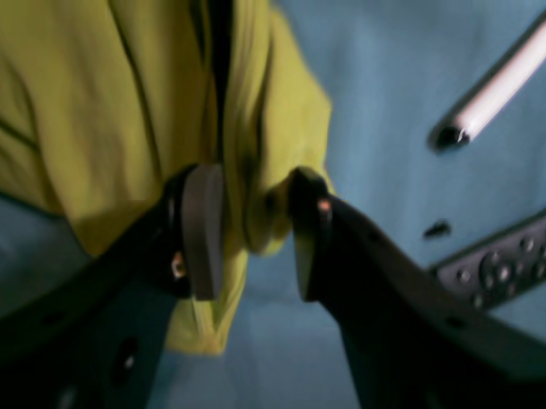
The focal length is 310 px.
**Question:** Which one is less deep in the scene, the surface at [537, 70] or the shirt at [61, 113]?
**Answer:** shirt at [61, 113]

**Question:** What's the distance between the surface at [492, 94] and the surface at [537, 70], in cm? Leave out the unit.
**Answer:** 4.8

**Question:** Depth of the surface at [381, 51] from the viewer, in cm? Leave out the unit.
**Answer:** 21.1

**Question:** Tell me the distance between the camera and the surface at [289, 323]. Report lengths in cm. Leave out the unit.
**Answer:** 20.7

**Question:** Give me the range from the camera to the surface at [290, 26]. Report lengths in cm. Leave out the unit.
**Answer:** 20.2

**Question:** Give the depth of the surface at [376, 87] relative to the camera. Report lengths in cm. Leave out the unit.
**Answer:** 21.2

